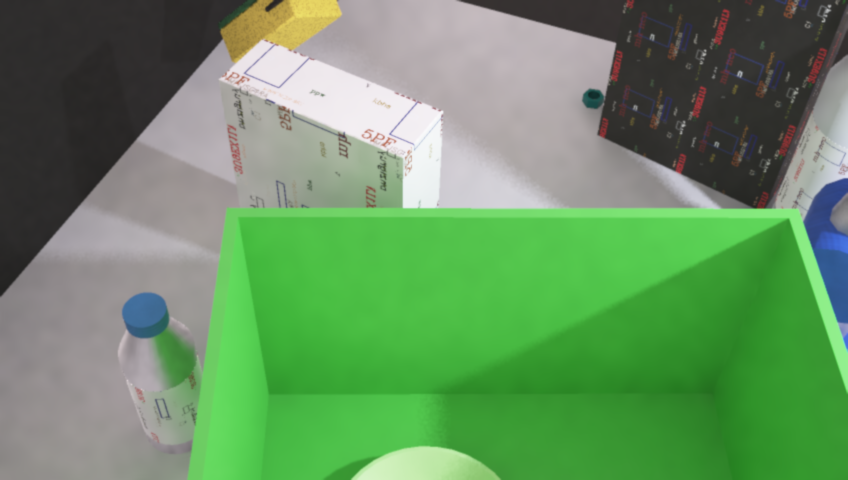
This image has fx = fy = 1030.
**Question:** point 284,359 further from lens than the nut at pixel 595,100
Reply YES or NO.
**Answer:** NO.

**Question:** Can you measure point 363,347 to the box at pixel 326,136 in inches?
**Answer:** 6.4 inches.

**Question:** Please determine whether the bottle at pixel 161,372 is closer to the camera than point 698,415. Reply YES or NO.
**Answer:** YES.

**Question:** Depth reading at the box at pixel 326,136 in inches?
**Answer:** 30.3 inches.

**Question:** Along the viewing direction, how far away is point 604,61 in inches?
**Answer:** 44.3 inches.

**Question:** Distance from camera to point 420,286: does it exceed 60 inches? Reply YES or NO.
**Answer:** NO.

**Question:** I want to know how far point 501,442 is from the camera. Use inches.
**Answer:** 32.0 inches.

